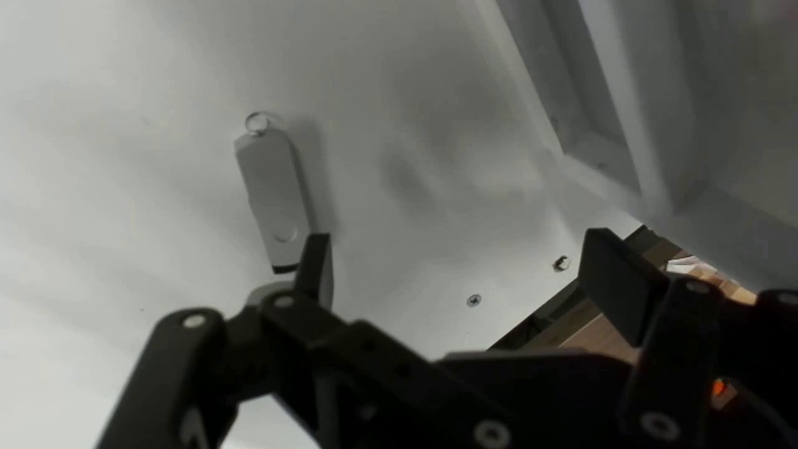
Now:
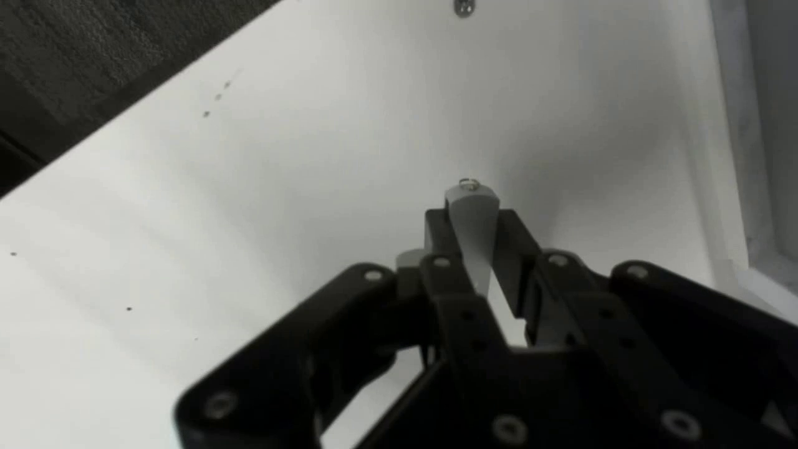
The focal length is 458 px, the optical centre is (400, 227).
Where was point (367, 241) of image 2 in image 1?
[66, 179]
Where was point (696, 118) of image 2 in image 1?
out of view
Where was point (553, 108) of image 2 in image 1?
out of view
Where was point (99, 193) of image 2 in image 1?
out of view
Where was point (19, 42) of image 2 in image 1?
out of view
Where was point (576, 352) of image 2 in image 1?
on the gripper
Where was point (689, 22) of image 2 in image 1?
out of view
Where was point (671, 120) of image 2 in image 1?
out of view
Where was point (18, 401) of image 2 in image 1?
out of view
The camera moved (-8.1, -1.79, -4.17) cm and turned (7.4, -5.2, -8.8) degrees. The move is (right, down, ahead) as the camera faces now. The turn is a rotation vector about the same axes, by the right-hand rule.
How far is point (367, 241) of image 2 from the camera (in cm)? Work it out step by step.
Same point in image 1: (66, 179)
Lens distortion: small
With the camera's turn undone = (66, 179) rotated by (-7.4, 5.2, 8.8) degrees = (135, 195)
Shift in x = 135 − 367 = -232 px
Pixels from centre = 135 − 400 = -265 px
Depth = (focal length × move right − pixels from centre × move ahead) ÷ shift = (458 × (-8.1) − (-265) × (-4.17)) ÷ (-232) = (-3709.8 − 1105.05) ÷ (-232) = -4814.85 ÷ (-232) = 20.8 cm
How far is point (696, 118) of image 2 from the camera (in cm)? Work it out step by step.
Same point in image 1: out of view, so can't triangulate
Estimated depth ≈ 19.8 cm
